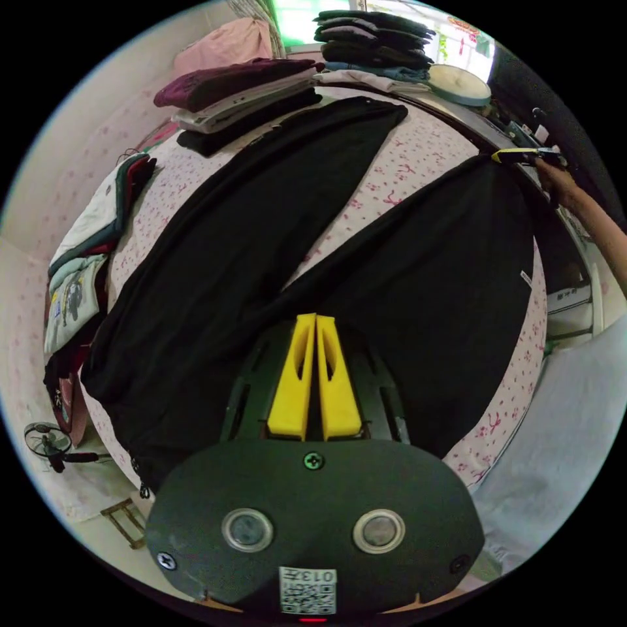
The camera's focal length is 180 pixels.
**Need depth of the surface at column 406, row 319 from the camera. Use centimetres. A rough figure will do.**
17 cm

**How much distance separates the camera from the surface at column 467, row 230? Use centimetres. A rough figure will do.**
18 cm

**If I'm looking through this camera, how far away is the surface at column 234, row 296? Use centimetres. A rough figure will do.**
19 cm

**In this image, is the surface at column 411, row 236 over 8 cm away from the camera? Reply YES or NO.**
YES

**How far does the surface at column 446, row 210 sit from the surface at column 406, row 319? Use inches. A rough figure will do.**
7 in

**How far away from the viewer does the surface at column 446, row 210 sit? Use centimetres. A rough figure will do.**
19 cm

